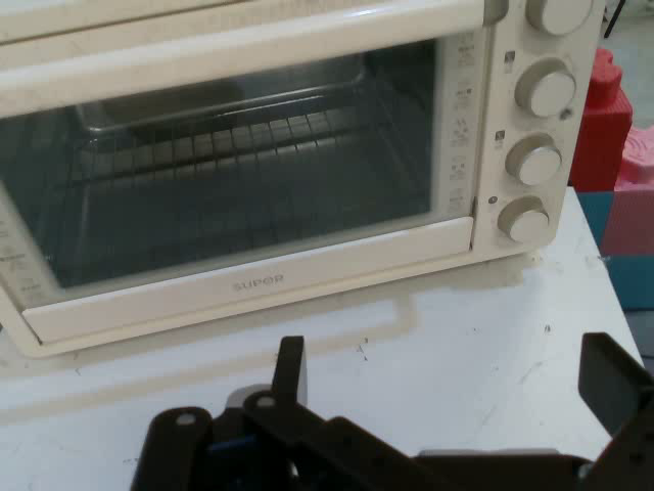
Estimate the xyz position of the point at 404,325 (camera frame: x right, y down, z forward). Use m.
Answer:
(0.065, 0.069, 0.528)

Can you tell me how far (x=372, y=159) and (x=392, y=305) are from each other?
130 millimetres

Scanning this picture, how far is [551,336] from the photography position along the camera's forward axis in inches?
19.93

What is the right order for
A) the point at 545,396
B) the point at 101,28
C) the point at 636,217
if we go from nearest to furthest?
1. the point at 101,28
2. the point at 545,396
3. the point at 636,217

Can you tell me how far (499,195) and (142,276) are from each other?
0.995ft

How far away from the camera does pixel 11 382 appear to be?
52.0cm

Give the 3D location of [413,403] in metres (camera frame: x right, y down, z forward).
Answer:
(0.065, 0.120, 0.469)

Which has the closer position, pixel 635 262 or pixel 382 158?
pixel 382 158

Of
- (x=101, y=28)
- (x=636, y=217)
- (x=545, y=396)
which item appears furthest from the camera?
(x=636, y=217)

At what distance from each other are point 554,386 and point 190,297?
11.61 inches

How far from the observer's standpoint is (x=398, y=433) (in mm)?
450

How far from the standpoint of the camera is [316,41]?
356mm

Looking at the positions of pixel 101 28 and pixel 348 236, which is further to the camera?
pixel 348 236

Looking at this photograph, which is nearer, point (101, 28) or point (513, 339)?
point (101, 28)

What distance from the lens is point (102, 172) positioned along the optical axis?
494 millimetres

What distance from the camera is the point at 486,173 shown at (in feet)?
1.66

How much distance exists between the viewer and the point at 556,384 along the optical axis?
1.543 ft

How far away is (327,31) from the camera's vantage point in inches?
13.97

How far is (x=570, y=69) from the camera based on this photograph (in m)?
0.45

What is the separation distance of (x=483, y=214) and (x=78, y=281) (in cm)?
34.0

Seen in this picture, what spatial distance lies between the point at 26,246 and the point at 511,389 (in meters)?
0.38

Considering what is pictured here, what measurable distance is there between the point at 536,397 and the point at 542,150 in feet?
0.61

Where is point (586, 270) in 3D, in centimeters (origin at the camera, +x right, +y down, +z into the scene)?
(23.2, 2.3, 56.0)
